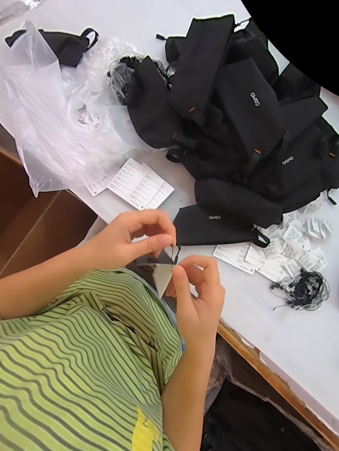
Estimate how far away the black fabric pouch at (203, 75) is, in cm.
35.1
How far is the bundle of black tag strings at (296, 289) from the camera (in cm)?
42.4
